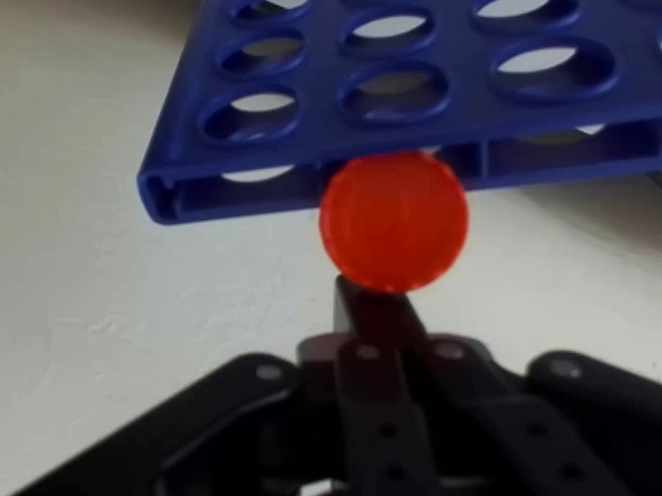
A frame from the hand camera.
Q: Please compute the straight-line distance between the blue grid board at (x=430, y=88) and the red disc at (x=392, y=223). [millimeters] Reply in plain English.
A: The Euclidean distance from the blue grid board at (x=430, y=88) to the red disc at (x=392, y=223) measures 38 millimeters.
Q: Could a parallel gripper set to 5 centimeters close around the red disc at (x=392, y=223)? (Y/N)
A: Y.
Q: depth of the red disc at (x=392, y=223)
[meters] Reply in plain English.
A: The red disc at (x=392, y=223) lies at roughly 0.152 meters from the camera.
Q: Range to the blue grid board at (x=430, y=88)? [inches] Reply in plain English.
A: Seen from the camera, the blue grid board at (x=430, y=88) lies at a depth of 6.6 inches.
